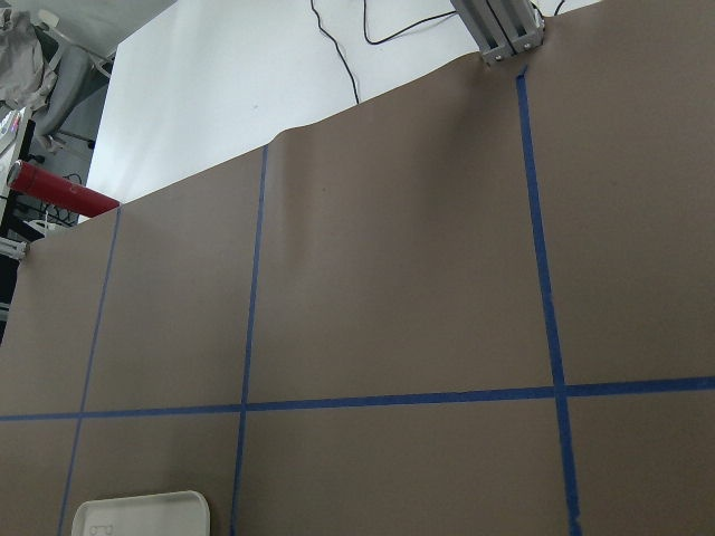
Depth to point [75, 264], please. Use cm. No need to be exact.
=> 106 cm
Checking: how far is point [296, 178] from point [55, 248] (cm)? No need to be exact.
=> 71 cm
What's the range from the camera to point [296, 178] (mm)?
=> 743 mm
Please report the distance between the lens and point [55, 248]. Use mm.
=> 1136 mm
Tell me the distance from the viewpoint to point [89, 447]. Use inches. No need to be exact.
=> 33 in
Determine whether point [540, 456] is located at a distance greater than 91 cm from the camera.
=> nope
